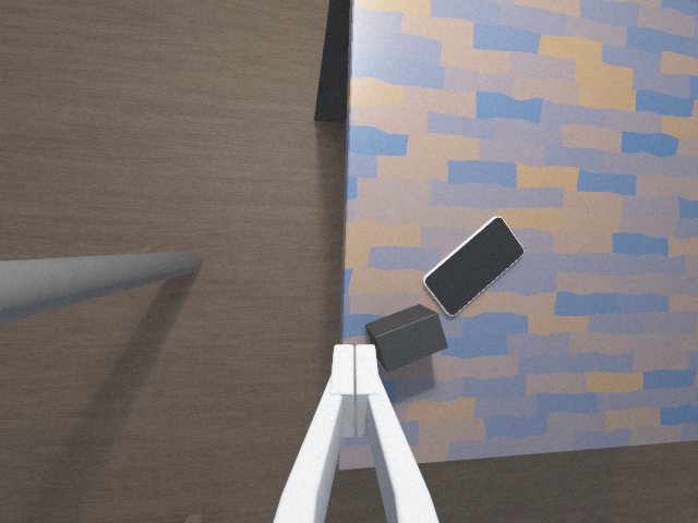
Find which of the box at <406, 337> and the spot at <369, 129> is closer to the robot's fingertips. The nearer one: the box.
fingertips to the phone under 600 mm? Yes
Would lining up on the spot at <483, 398> mean heading right? Yes
